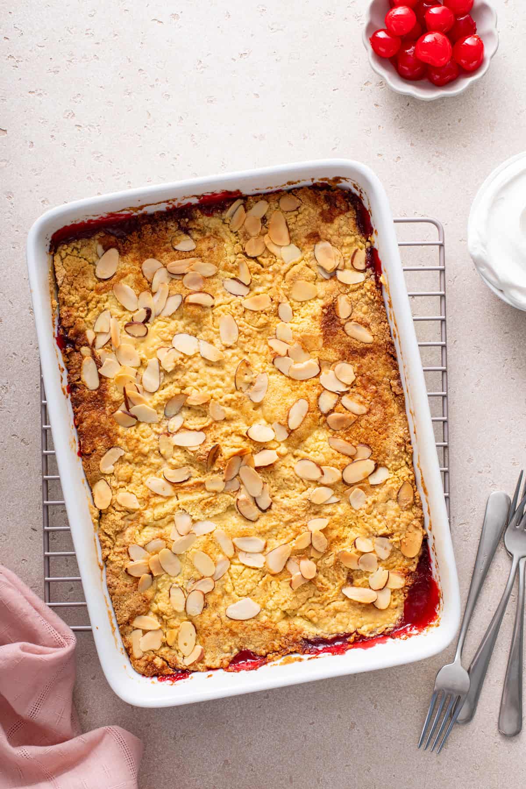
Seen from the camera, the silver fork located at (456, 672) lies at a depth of 65.2 cm.
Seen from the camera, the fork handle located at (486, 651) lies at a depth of 65.1 cm.
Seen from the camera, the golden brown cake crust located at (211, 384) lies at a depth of 60.5 cm.
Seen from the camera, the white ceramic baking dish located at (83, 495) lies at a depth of 59.4 cm.
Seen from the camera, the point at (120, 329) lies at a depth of 60.3 cm.
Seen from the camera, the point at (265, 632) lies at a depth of 60.7 cm.
